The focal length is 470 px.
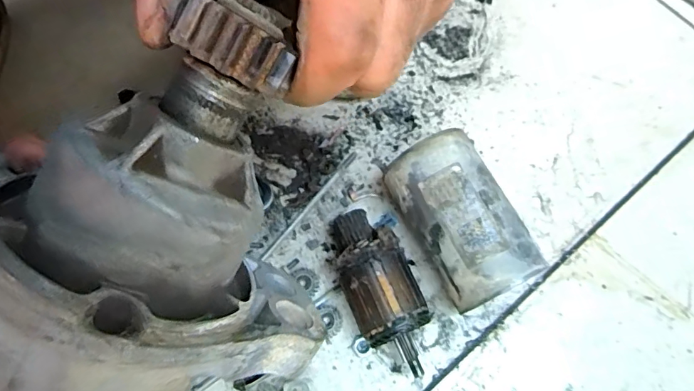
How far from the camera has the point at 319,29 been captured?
11.7 cm

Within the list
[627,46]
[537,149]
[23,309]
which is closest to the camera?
[23,309]

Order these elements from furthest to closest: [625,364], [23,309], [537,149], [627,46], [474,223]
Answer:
[627,46]
[537,149]
[625,364]
[474,223]
[23,309]

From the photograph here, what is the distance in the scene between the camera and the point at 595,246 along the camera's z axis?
0.337m

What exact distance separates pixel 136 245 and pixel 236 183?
0.031 metres

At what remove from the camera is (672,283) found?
330mm

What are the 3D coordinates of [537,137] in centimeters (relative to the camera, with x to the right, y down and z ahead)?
(15.1, -4.6, 37.0)

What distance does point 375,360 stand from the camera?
30.9 cm

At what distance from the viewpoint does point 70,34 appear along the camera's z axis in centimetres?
40.2

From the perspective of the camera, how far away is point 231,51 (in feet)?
0.387

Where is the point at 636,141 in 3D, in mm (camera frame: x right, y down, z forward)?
(230, -43, 369)

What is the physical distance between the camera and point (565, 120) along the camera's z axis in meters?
0.375

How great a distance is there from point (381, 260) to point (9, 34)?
36.8 centimetres

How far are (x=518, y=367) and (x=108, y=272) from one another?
0.275 meters

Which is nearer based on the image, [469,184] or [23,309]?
[23,309]

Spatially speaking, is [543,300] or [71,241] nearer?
[71,241]

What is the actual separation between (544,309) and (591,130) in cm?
15.1

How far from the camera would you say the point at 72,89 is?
1.268ft

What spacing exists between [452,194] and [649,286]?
169 millimetres

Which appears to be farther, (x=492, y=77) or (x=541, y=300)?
(x=492, y=77)

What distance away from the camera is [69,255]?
110 mm

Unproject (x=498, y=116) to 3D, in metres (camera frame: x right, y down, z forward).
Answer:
(0.122, -0.064, 0.377)

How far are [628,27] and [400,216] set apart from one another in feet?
0.910
